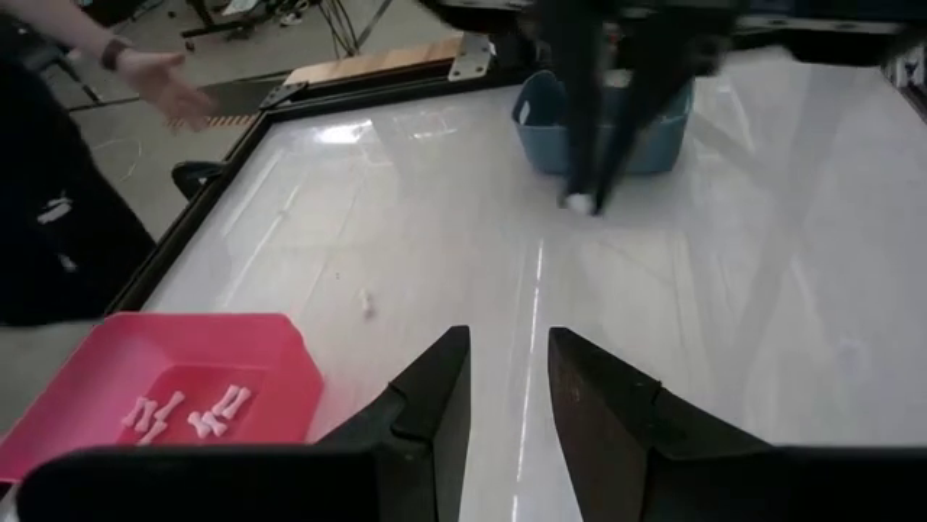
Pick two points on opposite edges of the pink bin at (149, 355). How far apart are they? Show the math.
True size ≈ 19.4 cm
Edges: (35, 402), (313, 363)
Apparent size = √((313 − 35)² + (402 − 363)²) = 281 px
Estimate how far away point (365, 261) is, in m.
0.439
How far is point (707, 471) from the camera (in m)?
0.048
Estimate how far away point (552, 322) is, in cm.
34.6
